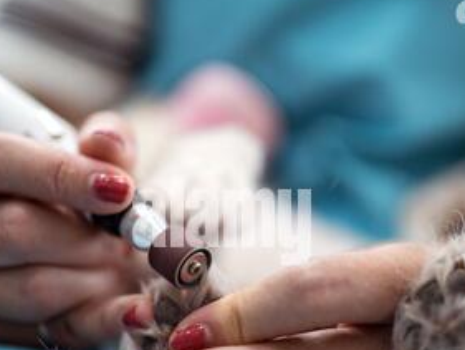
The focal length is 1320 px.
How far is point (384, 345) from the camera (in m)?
0.379
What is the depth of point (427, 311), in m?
0.358
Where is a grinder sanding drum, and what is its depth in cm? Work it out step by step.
Location: (179, 259)
Opposite edges: (153, 241), (204, 276)
Size in the image = √((204 − 153)² + (276 − 241)²) = 62 px
Real size ≈ 1.8 cm
Distance from the camera = focal length × real size ÷ size in the image = 1320 × 1.8 ÷ 62 = 38.3 cm
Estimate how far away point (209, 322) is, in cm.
37.4
